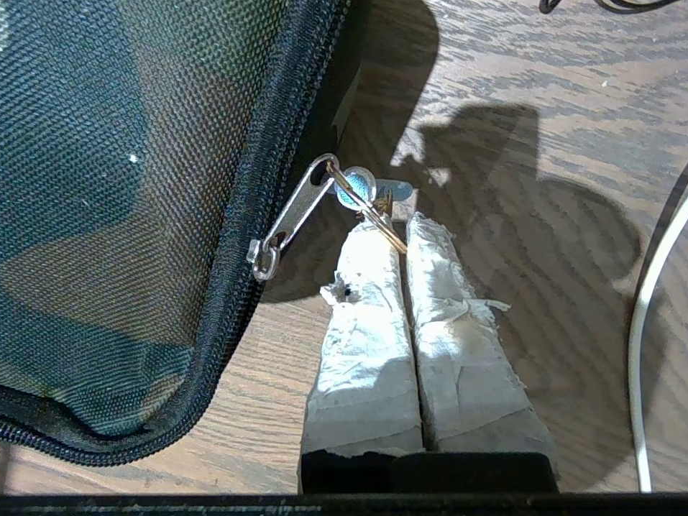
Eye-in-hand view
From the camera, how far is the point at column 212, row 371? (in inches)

The depth is 5.4 inches.

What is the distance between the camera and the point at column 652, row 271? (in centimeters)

Depth: 27.7 centimeters.

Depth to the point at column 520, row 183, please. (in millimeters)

Roughly 276 millimeters.

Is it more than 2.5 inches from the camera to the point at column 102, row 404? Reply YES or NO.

YES

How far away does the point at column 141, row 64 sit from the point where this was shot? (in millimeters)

Looks like 96 millimeters.

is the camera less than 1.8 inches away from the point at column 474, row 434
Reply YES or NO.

NO

